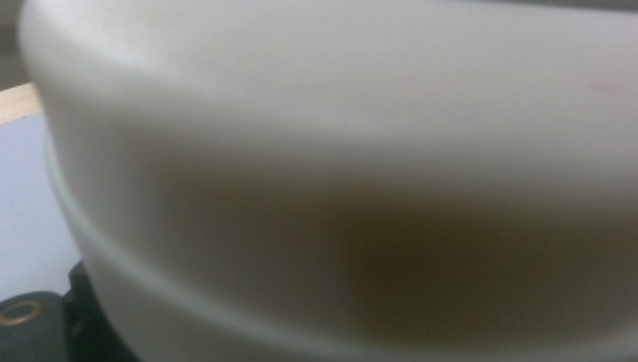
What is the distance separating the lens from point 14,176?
19.5 cm

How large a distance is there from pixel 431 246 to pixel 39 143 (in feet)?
0.77

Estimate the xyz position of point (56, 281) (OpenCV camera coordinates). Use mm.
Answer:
(-97, 37, 148)

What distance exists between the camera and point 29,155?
0.686 feet

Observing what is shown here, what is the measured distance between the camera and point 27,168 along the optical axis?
20.0 cm

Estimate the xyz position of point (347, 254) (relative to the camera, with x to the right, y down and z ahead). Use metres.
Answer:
(0.004, 0.009, 0.053)

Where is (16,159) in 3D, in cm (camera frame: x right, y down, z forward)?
(-15.5, -1.1, 20.6)

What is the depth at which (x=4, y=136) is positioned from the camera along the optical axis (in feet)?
0.73

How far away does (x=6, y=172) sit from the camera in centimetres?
19.7

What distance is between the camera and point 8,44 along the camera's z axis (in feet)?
3.70

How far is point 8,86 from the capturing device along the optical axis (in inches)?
45.96

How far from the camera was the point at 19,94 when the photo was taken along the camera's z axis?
0.31m

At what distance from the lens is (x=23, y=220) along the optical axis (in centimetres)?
17.2
